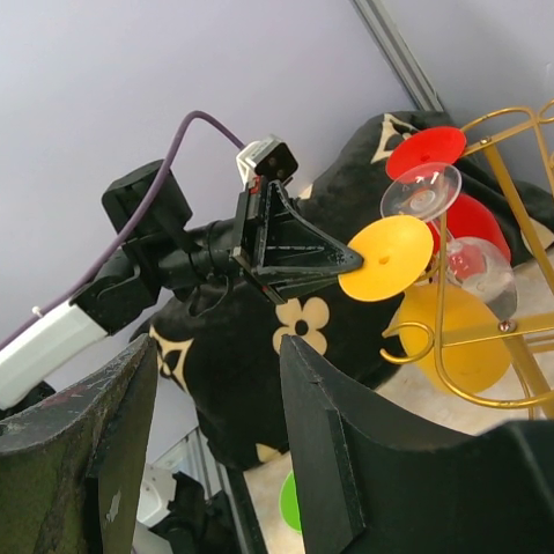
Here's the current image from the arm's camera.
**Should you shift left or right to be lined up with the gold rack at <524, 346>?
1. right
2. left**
1. right

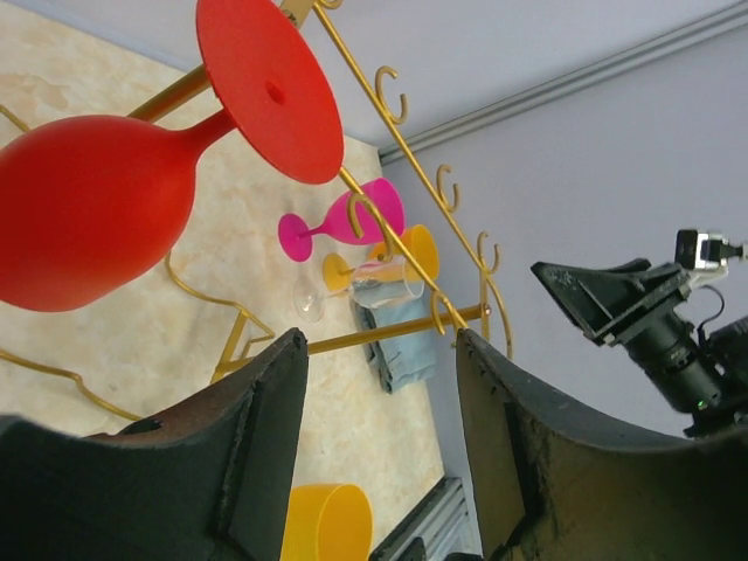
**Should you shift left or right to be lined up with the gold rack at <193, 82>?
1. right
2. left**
2. left

